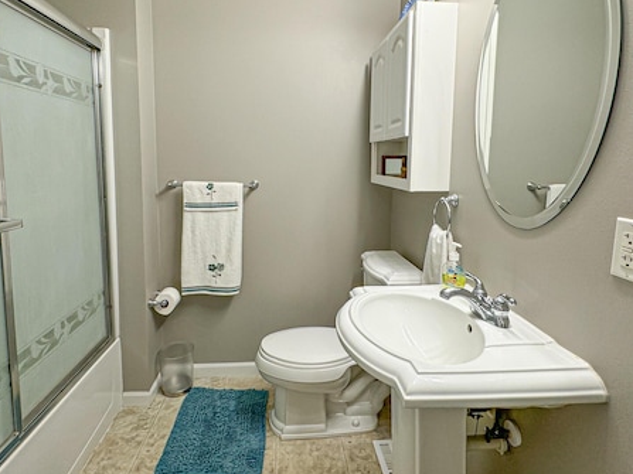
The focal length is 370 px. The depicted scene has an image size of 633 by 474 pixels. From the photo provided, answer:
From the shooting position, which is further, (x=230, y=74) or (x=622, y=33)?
(x=230, y=74)

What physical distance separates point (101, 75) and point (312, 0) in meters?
1.13

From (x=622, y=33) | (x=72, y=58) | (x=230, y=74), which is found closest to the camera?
(x=622, y=33)

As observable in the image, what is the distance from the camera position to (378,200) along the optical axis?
2.14m

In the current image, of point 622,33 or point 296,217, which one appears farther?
point 296,217

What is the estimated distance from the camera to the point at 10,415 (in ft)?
3.92

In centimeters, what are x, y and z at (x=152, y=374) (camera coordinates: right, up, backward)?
(-87, -71, -202)

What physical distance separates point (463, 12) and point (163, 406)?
2.24 metres

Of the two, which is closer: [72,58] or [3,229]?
[3,229]

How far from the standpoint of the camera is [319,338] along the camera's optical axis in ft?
6.11

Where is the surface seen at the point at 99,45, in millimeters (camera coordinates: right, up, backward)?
(-1005, 887, -1597)

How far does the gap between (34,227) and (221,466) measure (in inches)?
46.8

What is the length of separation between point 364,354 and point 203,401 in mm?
1444

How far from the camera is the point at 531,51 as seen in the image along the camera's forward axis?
0.98 m

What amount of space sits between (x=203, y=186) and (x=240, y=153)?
0.87 ft

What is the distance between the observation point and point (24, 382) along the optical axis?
1267mm

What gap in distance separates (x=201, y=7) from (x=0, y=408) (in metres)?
1.87

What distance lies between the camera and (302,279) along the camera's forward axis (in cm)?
219

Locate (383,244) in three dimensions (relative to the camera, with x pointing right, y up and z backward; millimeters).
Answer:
(379, -27, -2204)

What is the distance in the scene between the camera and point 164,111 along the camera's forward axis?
190cm

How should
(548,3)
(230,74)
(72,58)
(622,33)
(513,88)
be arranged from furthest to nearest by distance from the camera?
(230,74) → (72,58) → (513,88) → (548,3) → (622,33)

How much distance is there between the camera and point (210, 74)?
1.88m

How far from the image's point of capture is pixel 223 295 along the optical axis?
82.5 inches
